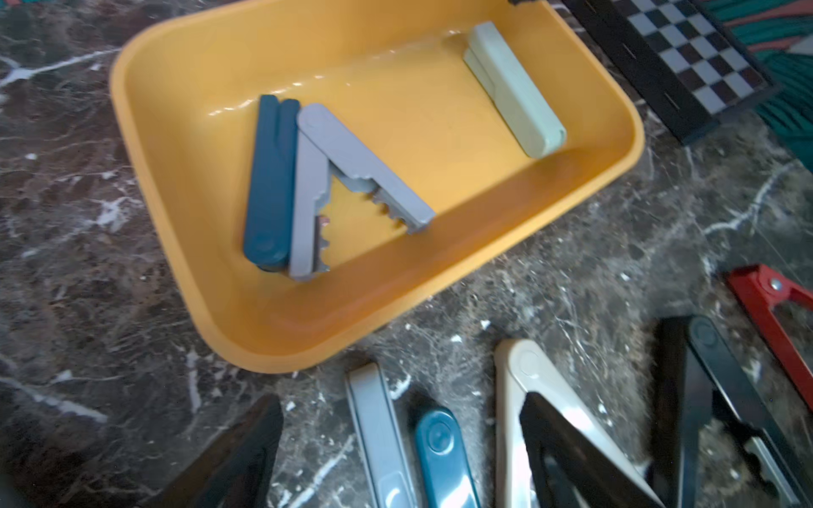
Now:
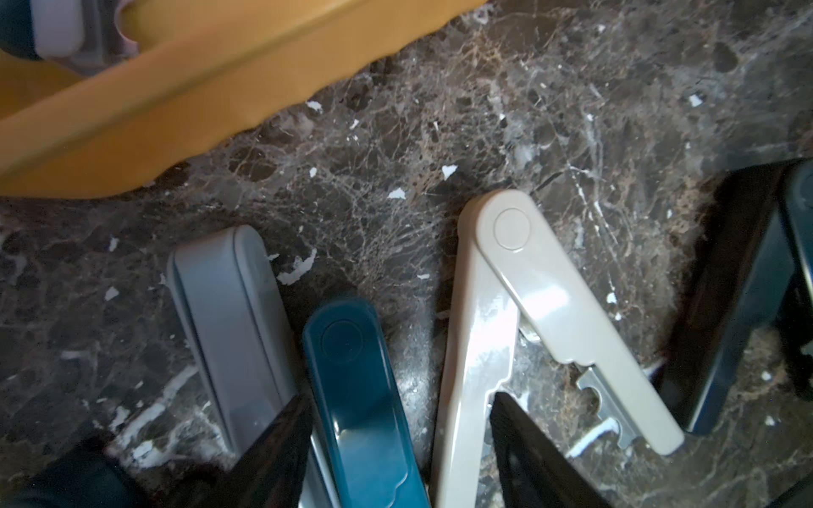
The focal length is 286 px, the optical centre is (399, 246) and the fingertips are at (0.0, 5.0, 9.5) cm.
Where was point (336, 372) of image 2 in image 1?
[438, 460]
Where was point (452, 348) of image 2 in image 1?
[501, 448]
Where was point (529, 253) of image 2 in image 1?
[541, 378]
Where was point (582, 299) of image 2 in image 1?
[581, 409]
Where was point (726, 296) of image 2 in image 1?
[675, 407]
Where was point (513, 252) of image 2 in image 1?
[532, 377]
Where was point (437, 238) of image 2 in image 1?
[482, 366]
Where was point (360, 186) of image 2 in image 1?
[435, 334]
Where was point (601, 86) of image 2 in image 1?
[567, 271]
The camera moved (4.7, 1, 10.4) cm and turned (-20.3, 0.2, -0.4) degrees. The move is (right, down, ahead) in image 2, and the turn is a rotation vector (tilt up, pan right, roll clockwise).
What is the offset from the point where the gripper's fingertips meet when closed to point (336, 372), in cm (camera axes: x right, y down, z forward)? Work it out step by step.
Same point in image 1: (438, 460)
Lens distortion: small
Without the rotation = (438, 460) rotated by (20.3, -0.2, 0.4) degrees = (430, 331)
Shift in x = 430 - 336 = 94 px
Pixels from centre = 430 - 399 = 31 px
Depth = (focal length * move right - pixels from centre * move ahead) / shift = (286 * 4.7 - 31 * 10.4) / 94 = (1344.2 - 322.4) / 94 = 1021.8 / 94 = 10.9 cm
Right of the camera ≈ -2.4 cm
Down from the camera ≈ 4.5 cm
Offset = (right, down, depth) - fingertips = (-2.4, 4.5, 10.9) - (0.0, 5.0, 9.5) = (-2.4, -0.5, 1.4) cm
Would closing now pinch that exact spot? maybe
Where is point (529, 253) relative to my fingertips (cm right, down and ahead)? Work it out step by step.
Same point in image 1: (541, 378)
Lens distortion: small, but non-square pixels can throw off triangulation
Depth by eye ≈ 12.1 cm
Right of the camera = (x - centre x) * depth / focal length = (529 - 399) * 12.1 / 286 = 5.5 cm
Down from the camera = (y - centre y) * depth / focal length = (253 - 246) * 12.1 / 286 = 0.3 cm
Offset = (right, down, depth) - fingertips = (5.5, 0.3, 12.1) - (0.0, 5.0, 9.5) = (5.5, -4.7, 2.6) cm
Would closing now pinch that exact spot? no
